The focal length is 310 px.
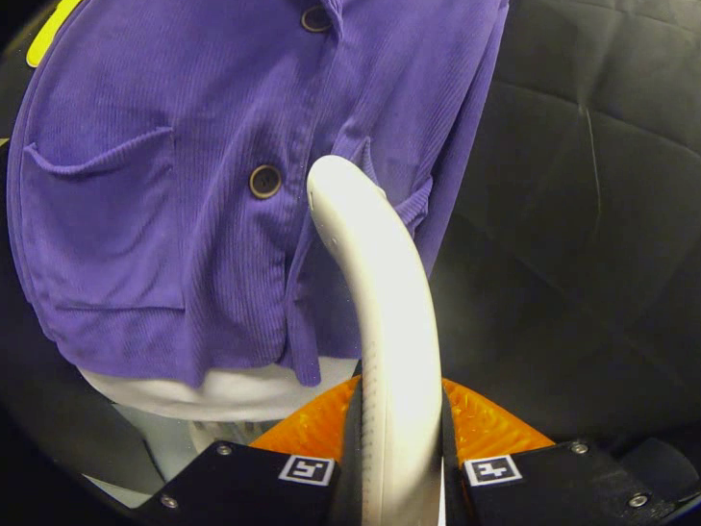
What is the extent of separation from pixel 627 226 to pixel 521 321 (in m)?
0.28

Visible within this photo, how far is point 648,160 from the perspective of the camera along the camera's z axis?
0.28 metres

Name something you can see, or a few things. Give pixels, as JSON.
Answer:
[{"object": "jacket", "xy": [181, 167]}, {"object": "white shirt", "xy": [229, 392]}, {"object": "white steamer", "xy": [388, 320]}]

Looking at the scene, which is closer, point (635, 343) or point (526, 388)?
point (635, 343)

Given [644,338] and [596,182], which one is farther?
[596,182]

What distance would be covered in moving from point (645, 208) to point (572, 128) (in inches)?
8.49

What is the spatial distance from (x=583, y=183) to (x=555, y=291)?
0.22 metres

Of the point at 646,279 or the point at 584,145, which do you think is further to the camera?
the point at 584,145

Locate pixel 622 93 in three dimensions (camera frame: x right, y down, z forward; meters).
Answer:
(0.450, -0.326, 0.285)

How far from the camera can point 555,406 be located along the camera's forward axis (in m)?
0.43

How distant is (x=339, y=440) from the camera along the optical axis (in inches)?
3.54

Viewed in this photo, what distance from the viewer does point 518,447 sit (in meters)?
0.07

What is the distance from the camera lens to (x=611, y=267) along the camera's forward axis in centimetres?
35.5

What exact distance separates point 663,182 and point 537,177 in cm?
24.4

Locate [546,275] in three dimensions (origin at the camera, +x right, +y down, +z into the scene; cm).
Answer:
(33.5, 3.2, 45.8)

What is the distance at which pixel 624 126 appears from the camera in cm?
30.1

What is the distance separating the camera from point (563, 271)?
431mm

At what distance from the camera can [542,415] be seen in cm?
44.6
